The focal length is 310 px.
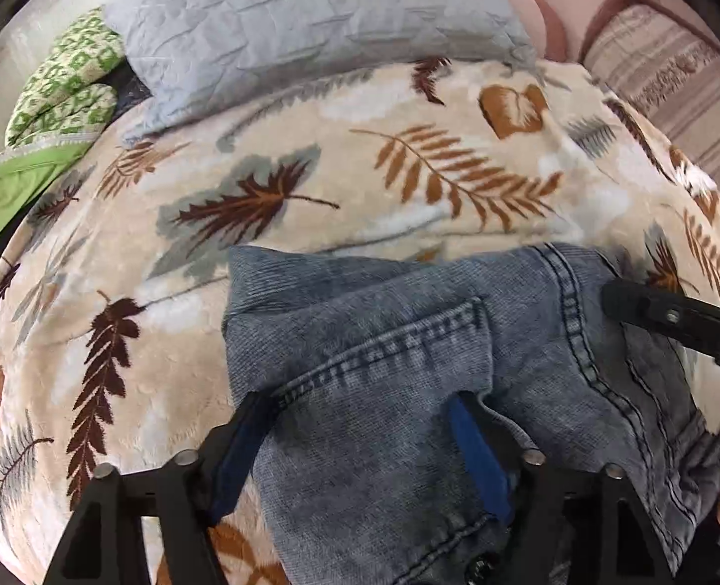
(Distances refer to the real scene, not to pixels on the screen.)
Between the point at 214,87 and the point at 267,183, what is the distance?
0.201 metres

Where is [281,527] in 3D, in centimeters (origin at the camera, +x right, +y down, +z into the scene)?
(-3.0, 8.9, 8.9)

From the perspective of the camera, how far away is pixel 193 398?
0.460 ft

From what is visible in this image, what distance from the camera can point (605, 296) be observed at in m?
0.112

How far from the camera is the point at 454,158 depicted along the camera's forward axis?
0.761 ft

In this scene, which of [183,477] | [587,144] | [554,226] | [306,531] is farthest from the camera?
[587,144]

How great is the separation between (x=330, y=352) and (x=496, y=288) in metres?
0.066

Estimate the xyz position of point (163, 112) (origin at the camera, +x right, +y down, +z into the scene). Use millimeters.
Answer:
(-256, -245, 291)

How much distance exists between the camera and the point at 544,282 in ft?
0.367

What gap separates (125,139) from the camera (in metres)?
0.298

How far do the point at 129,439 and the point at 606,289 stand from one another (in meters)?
0.269

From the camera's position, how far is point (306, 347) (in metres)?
0.105

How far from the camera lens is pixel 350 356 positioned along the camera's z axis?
102 millimetres

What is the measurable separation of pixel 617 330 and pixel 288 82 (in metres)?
0.416

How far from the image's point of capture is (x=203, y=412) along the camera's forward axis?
136 millimetres

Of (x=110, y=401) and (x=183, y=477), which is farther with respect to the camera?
(x=110, y=401)

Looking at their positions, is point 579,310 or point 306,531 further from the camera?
point 579,310

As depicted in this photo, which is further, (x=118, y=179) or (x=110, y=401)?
(x=118, y=179)

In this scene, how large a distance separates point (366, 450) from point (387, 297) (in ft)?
0.179

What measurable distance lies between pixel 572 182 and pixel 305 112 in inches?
10.57

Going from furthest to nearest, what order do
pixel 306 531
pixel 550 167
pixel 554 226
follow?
pixel 550 167 → pixel 554 226 → pixel 306 531

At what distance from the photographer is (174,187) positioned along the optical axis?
239 mm

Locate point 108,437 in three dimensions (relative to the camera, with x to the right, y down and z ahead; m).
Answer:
(-0.156, 0.085, 0.124)
